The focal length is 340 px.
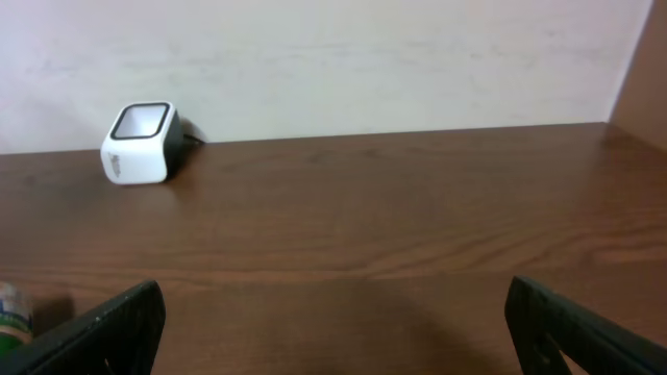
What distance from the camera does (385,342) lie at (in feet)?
0.85

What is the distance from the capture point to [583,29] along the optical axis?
1.735 feet

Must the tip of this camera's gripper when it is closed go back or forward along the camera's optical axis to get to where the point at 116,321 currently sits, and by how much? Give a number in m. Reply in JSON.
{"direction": "back", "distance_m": 0.020}

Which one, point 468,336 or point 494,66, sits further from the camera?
point 494,66

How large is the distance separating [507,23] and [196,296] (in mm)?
569

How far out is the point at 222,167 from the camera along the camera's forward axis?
0.52m

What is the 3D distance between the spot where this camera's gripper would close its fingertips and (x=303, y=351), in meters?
0.18

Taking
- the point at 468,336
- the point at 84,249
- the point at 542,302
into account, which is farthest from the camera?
the point at 84,249

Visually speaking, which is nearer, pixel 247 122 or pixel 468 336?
pixel 468 336

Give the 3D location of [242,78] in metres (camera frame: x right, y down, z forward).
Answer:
(-0.140, -0.171, 0.537)

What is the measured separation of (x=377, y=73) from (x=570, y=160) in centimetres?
31.5

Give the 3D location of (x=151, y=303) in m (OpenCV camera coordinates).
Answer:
(-0.047, 0.031, 0.088)

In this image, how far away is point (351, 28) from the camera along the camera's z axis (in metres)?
0.51

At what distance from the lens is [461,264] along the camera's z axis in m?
0.32

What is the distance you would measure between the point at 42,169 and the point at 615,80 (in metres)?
0.96

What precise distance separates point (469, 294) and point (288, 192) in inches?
9.85

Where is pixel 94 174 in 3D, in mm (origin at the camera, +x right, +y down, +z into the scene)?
(-361, -18, 513)

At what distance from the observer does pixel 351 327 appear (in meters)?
0.27

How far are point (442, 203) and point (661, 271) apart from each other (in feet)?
0.67

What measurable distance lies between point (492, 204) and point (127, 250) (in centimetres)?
41.7

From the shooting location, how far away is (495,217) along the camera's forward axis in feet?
1.26

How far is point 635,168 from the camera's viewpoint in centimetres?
46.2

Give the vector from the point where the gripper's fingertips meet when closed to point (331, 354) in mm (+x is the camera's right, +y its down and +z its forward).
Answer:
(1, 91, 157)

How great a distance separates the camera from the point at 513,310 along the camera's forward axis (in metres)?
0.09

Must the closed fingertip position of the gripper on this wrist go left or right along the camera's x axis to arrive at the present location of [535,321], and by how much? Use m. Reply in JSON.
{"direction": "right", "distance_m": 0.050}

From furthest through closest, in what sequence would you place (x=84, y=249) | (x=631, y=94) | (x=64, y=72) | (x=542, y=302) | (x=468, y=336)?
(x=631, y=94)
(x=64, y=72)
(x=84, y=249)
(x=468, y=336)
(x=542, y=302)

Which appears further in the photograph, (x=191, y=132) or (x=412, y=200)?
(x=191, y=132)
